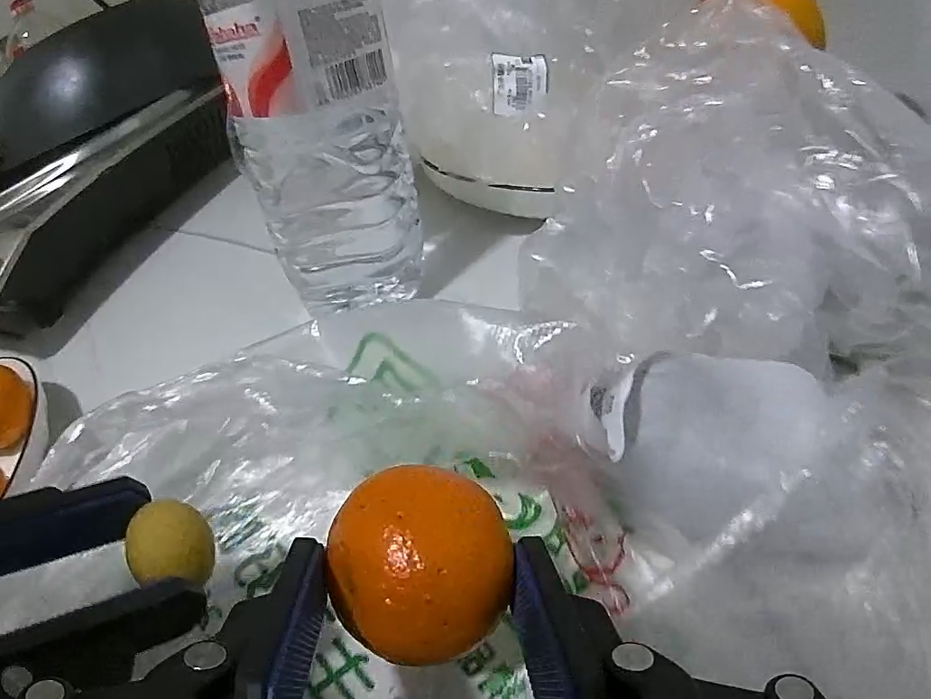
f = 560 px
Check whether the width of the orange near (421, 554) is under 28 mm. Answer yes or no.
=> no
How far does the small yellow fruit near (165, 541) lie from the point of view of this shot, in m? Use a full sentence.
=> From where the picture was taken, the small yellow fruit near (165, 541) is about 0.12 m away.
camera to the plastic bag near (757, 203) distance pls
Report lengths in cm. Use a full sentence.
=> From where the picture was taken, the plastic bag near (757, 203) is about 11 cm away.
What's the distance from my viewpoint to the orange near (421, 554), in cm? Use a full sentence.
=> In camera coordinates, the orange near (421, 554) has a depth of 10 cm.
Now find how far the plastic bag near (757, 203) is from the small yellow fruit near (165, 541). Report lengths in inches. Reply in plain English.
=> Straight-line distance, the small yellow fruit near (165, 541) to the plastic bag near (757, 203): 6 in.
